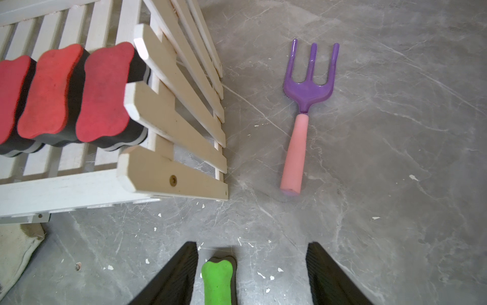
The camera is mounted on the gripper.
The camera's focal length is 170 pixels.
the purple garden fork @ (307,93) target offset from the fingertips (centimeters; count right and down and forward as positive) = [+8, -5, +20]
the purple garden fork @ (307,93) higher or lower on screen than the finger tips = higher
